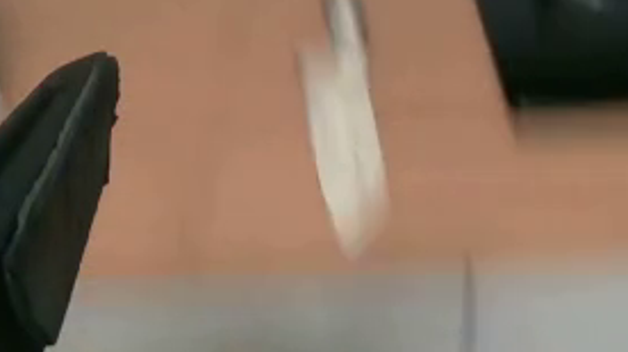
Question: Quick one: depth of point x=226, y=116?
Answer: ~0.522 m

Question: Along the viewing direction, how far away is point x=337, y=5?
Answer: ~0.605 m

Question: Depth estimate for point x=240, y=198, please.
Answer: ~0.462 m

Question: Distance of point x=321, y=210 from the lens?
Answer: ~0.450 m

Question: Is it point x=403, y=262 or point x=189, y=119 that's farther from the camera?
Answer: Point x=189, y=119

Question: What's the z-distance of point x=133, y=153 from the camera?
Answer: ~0.502 m

